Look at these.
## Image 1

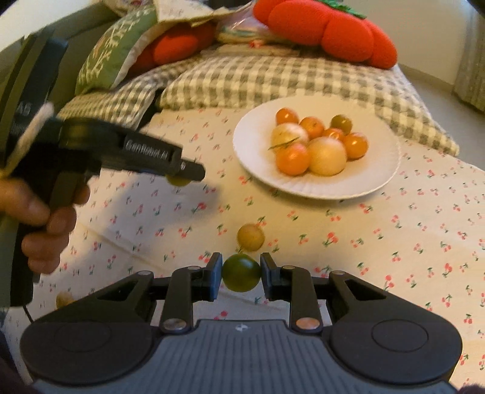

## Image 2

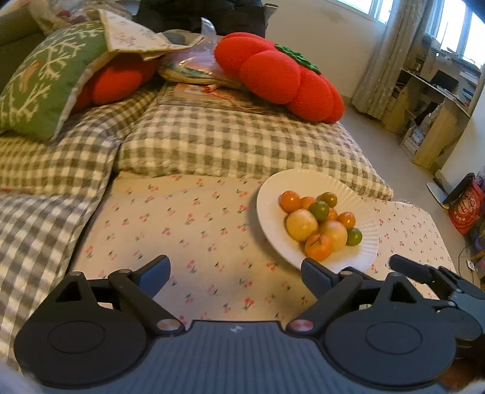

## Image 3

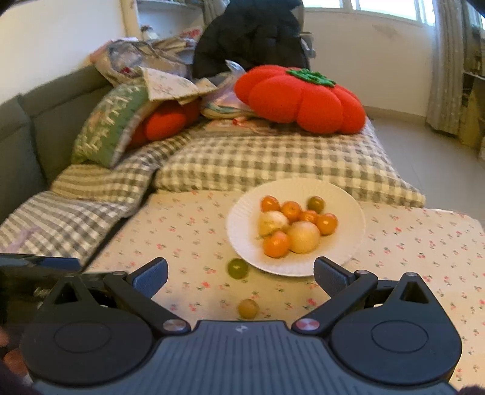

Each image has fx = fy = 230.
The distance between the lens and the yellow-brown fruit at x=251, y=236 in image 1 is 20.9 centimeters.
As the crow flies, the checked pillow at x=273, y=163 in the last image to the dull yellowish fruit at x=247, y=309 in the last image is 28.9 centimeters.
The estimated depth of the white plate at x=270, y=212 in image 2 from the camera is 32.8 centimeters.
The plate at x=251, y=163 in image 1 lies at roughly 24.2 centimeters from the camera.
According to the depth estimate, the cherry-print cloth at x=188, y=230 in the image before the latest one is 32.7 centimeters from the camera.
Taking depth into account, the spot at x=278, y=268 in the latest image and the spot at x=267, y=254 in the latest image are 3.0 centimeters apart.
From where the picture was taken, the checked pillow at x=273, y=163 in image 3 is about 44.7 centimeters away.
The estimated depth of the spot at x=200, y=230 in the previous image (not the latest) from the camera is 33.1 centimeters.
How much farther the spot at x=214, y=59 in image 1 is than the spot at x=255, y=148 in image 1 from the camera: 17.6 centimeters.
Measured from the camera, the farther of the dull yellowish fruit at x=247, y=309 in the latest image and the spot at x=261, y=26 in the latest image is the spot at x=261, y=26 in the latest image.
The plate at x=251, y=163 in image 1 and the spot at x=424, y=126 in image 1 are 30.9 centimeters apart.
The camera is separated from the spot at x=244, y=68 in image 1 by 37.9 centimeters.
